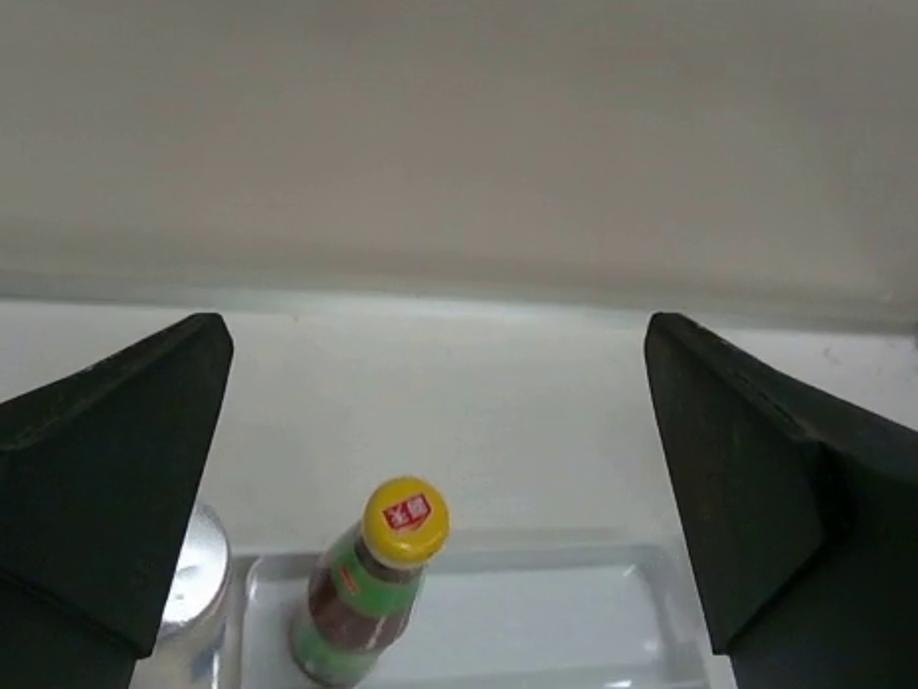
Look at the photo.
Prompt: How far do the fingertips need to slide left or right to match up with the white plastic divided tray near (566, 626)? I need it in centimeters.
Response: right by 7 centimeters

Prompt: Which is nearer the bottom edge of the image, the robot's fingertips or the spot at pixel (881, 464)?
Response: the spot at pixel (881, 464)

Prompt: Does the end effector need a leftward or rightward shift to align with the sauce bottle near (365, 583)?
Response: left

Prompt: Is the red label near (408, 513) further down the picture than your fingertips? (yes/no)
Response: yes

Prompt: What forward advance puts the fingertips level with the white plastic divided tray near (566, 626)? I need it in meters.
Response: 0.04 meters

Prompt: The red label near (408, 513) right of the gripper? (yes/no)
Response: no

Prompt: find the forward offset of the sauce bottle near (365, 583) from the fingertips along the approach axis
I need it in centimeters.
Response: 1 centimeter

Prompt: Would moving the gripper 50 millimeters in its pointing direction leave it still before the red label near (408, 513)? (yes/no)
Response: no

